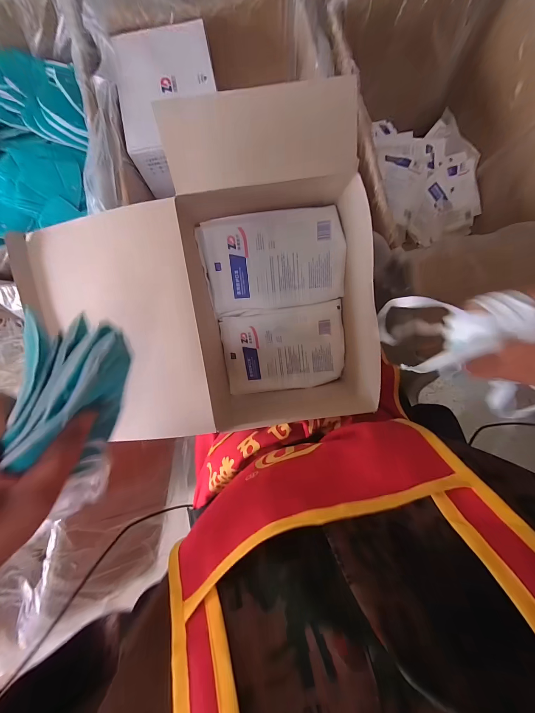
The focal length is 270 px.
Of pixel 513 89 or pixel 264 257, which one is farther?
pixel 513 89

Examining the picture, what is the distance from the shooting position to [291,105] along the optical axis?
10.45 inches

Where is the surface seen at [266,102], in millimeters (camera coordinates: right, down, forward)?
(-1, -249, 265)

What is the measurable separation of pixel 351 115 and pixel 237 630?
1.336 feet

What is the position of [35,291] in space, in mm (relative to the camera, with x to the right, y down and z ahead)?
(-275, -77, 320)

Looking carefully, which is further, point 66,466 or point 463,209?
point 463,209

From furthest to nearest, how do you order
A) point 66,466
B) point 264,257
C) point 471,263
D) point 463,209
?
point 463,209
point 471,263
point 264,257
point 66,466

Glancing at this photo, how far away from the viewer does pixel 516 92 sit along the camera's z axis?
626 millimetres

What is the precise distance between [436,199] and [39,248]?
867 millimetres

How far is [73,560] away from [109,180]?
658 millimetres

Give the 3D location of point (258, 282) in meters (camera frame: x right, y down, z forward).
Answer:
(-0.013, -0.108, 0.394)

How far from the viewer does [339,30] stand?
1.774ft

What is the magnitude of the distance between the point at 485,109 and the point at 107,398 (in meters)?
1.09

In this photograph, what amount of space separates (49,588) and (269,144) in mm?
700

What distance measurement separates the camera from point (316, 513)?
166 millimetres

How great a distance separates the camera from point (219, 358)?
45.0cm

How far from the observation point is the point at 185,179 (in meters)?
0.28

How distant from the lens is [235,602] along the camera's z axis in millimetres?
157

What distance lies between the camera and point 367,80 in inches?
26.81

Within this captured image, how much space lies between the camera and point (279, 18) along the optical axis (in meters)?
0.58

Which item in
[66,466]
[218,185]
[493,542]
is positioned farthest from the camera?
[218,185]

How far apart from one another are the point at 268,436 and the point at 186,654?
0.692 ft

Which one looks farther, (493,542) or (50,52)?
(50,52)
